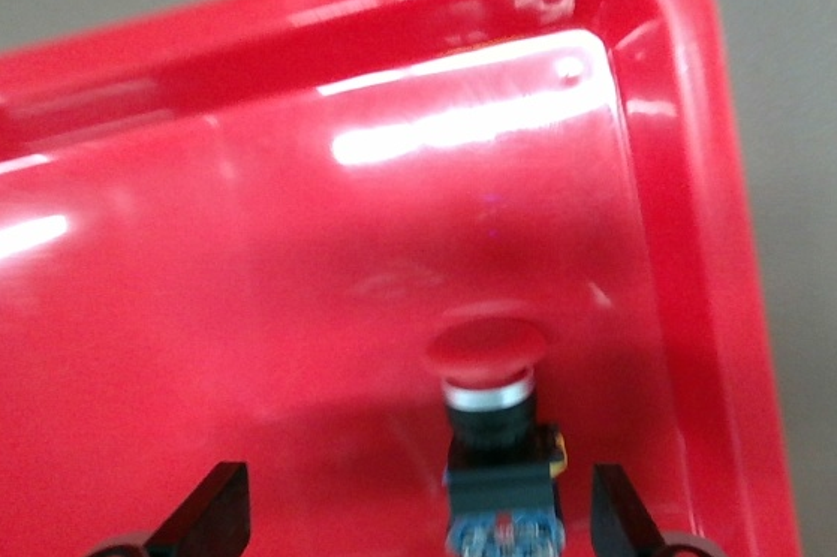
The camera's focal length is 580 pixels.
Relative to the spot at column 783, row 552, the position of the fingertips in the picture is higher.
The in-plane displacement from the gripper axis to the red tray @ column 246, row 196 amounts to 6.3 cm left and 7.9 cm up.
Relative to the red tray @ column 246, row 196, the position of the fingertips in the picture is lower.
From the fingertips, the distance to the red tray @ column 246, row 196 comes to 11.0 cm.
